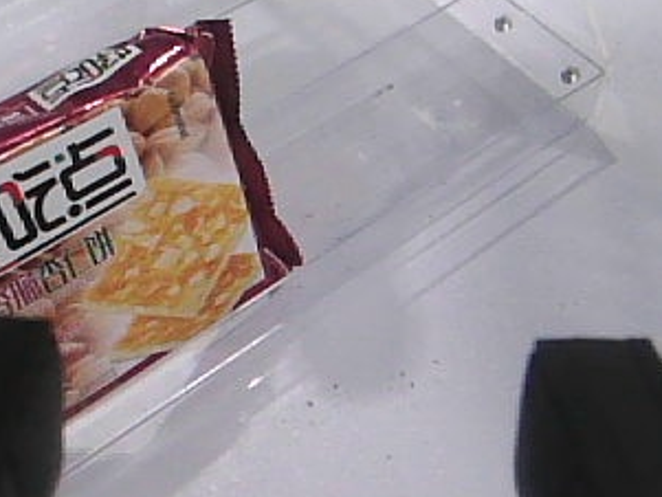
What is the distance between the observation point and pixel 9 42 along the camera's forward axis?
1.728 feet

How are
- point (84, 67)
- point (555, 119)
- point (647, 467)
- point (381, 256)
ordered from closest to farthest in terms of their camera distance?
1. point (647, 467)
2. point (84, 67)
3. point (381, 256)
4. point (555, 119)

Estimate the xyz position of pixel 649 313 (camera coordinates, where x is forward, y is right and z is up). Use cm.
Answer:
(45.1, 13.1, -2.6)

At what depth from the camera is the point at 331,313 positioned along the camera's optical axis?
446 millimetres

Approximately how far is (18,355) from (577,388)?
54 mm

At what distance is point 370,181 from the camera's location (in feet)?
1.597

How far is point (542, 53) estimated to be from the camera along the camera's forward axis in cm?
53.5

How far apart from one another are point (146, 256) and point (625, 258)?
0.210 metres

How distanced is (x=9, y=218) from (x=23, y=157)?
0.020 meters

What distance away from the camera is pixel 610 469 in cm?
9.2

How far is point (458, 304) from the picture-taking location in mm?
451

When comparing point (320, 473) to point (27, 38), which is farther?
point (27, 38)

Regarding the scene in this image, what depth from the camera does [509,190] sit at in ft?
1.596

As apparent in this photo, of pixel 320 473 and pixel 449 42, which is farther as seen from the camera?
pixel 449 42

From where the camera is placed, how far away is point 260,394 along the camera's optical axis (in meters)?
0.424

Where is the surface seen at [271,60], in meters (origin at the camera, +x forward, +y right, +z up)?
(0.531, -0.030, 0.094)

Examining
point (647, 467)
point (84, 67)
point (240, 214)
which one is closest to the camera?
point (647, 467)

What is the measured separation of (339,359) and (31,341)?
1.078 feet

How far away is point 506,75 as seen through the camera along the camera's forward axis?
527 millimetres

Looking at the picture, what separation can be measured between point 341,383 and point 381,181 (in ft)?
0.339

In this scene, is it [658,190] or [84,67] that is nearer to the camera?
[84,67]

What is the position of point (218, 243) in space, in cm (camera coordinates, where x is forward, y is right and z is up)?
(39.9, -4.2, 0.2)

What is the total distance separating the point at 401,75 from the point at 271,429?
19.7 cm
